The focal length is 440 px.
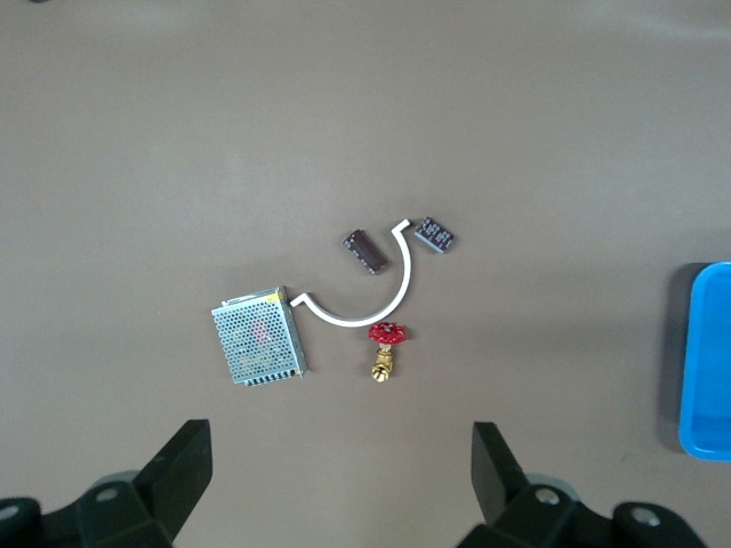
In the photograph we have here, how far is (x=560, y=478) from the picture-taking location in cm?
63.1

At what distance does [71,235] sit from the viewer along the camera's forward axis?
2.148 ft

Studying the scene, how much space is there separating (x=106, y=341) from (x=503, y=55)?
69.9 cm

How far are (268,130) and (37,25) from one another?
36.4 cm

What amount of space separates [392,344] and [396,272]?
10.0 centimetres

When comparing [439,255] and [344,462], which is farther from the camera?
[344,462]

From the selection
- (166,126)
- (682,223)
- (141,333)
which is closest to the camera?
(682,223)

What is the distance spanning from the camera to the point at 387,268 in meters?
0.619

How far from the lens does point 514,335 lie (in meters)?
0.613

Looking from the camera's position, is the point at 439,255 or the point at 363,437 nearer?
the point at 439,255

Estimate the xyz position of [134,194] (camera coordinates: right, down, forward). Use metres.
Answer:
(-0.341, -0.122, 0.639)

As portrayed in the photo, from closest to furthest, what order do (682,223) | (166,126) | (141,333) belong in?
(682,223) < (166,126) < (141,333)

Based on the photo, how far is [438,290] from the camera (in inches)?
24.25

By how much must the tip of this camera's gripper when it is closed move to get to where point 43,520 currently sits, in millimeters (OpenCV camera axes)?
(-66, -6, -61)

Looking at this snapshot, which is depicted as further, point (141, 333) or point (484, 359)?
point (141, 333)

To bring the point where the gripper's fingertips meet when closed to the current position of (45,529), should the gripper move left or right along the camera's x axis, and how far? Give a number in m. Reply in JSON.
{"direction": "left", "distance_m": 0.065}

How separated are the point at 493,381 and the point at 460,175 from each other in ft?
0.955

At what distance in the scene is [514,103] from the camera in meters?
0.578

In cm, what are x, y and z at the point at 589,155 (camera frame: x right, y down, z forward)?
(29.0, -16.1, 57.7)

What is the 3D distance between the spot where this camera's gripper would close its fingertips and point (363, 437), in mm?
516

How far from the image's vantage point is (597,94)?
1.862ft

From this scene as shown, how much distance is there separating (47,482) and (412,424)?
0.596 m

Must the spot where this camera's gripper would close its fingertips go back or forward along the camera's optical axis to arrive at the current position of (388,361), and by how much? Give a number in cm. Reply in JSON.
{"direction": "forward", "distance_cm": 44.3}

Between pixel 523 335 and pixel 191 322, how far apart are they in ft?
1.574

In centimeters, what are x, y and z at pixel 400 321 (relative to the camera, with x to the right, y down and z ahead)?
(4.4, 6.0, 62.6)

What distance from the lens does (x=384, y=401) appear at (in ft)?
2.104

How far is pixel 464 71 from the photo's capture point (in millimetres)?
579
